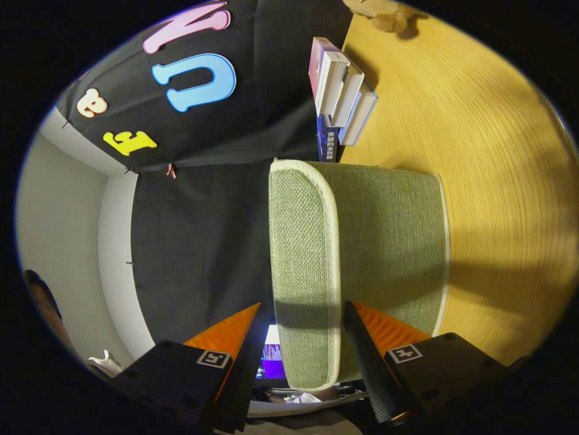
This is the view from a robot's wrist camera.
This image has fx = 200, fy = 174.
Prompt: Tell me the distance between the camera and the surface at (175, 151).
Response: 99.8 centimetres.

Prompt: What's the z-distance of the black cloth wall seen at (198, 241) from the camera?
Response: 104.3 centimetres.

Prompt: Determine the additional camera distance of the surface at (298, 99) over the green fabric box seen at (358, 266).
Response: 51.6 centimetres.

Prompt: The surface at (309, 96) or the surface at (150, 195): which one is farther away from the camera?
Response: The surface at (150, 195).

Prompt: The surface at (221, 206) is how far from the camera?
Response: 107.6 centimetres.

